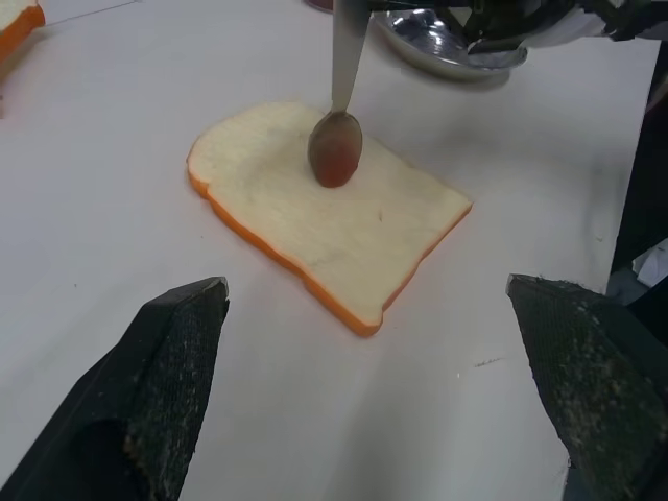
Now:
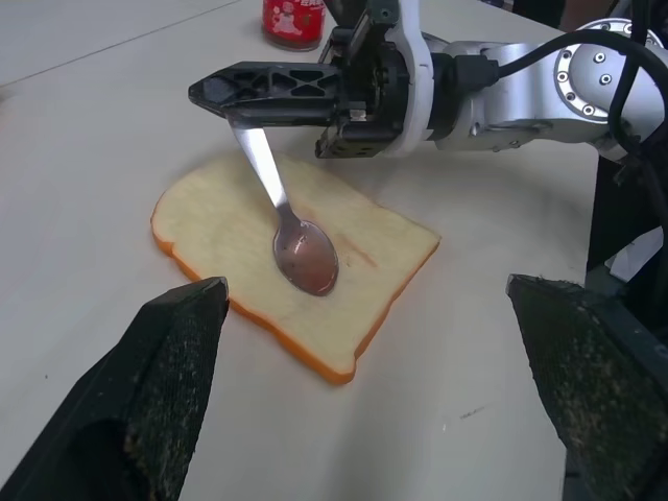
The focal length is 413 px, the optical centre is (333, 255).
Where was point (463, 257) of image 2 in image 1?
[495, 224]
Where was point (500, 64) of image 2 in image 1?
moved
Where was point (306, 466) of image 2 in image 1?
[327, 405]
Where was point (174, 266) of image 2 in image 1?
[208, 207]
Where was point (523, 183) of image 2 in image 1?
[561, 158]
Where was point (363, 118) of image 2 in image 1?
moved
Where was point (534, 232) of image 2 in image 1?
[570, 207]
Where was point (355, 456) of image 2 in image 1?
[376, 402]
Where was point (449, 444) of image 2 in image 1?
[469, 400]
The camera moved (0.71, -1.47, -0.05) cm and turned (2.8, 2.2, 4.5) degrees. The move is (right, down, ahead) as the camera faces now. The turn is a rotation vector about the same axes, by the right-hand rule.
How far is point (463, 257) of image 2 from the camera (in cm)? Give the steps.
Match in image 1: (495, 224)
Lens distortion: small
Without the rotation = (495, 224) rotated by (-2.8, -2.2, -4.5) degrees = (474, 233)
Disparity in y = 233 - 257 = -24 px
Pixels from centre = 233 - 255 = -22 px
Depth = (focal length · move down - pixels from centre · move ahead) / disparity = (413 · (-1.47) - (-22) · (-0.05)) / (-24) = (-607.11 - 1.1) / (-24) = -608.21 / (-24) = 25.3 cm
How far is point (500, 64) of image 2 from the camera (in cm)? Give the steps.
Match in image 1: it moved, so can't triangulate
Depth ≈ 21.2 cm
